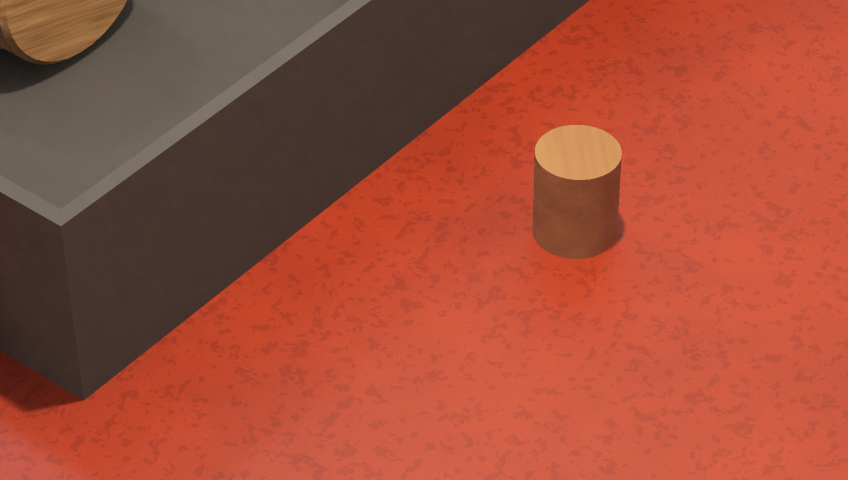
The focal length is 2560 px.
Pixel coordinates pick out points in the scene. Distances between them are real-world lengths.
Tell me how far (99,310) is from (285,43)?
188mm

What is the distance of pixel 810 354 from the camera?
84.4cm

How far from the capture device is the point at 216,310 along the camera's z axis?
862mm

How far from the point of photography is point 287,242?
2.912 feet

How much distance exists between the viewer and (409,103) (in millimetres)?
917

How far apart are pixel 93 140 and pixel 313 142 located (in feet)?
0.314

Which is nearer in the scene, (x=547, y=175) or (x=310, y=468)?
(x=310, y=468)

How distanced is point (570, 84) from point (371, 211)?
0.337 feet

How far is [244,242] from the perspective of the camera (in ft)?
2.846

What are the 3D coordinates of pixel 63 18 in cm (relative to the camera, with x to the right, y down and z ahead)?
(-13.2, -8.1, 94.0)

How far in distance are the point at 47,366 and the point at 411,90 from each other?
0.563ft

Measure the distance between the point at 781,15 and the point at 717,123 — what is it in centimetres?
7.3

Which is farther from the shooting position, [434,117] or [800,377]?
[434,117]

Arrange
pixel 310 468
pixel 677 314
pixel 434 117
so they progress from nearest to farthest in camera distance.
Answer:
pixel 310 468, pixel 677 314, pixel 434 117

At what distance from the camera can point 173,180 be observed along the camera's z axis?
32.21 inches

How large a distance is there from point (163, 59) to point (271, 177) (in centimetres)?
11.8

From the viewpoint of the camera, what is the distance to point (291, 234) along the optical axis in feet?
2.918

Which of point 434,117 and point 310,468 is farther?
point 434,117

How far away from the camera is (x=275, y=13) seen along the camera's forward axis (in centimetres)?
98.3

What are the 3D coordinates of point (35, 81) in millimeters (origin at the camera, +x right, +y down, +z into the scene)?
(-145, -59, 952)

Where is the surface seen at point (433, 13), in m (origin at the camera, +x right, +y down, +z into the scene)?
(0.003, -0.080, 0.904)

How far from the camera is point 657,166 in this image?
3.010 feet

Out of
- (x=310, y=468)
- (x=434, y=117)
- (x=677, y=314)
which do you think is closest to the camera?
(x=310, y=468)
